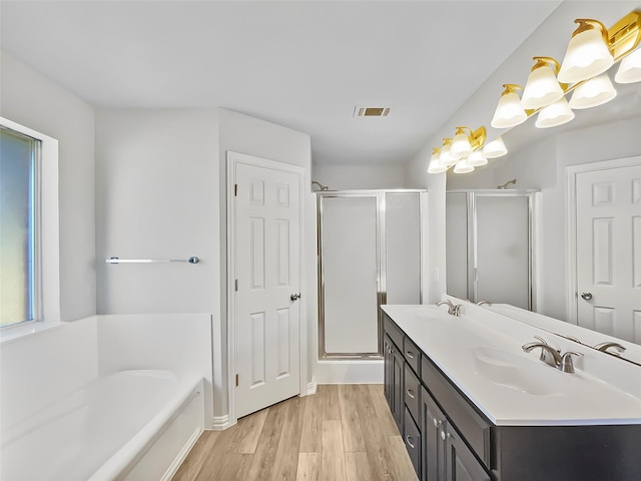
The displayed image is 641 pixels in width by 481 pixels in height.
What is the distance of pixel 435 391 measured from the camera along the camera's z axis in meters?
1.44

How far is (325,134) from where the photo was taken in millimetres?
2982

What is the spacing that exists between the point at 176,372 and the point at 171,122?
185 centimetres

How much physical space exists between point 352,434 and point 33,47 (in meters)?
3.00

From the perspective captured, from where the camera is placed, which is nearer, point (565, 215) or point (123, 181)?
point (565, 215)

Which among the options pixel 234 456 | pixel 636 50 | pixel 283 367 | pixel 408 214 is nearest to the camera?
pixel 636 50

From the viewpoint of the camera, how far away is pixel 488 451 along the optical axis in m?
0.97

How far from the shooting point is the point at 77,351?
7.13ft

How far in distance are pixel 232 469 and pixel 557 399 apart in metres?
1.81

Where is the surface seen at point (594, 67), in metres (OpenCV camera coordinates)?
(0.93, -0.58, 1.10)

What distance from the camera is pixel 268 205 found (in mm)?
2705

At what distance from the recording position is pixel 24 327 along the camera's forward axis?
193 cm

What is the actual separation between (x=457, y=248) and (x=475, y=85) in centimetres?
107

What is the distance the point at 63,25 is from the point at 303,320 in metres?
2.47

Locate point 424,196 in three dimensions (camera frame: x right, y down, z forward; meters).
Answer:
(1.04, -0.44, 3.25)

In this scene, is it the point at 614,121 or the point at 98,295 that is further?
the point at 98,295

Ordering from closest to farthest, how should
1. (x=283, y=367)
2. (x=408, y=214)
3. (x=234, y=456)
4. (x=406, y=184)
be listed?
(x=234, y=456)
(x=283, y=367)
(x=408, y=214)
(x=406, y=184)

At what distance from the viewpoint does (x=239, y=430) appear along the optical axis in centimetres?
236

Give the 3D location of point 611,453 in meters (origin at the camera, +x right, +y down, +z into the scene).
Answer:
(0.83, 0.61, 0.93)

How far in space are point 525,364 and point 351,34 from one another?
66.7 inches

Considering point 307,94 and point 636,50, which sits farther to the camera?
point 307,94

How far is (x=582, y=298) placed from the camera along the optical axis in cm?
129

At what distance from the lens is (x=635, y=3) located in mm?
1036
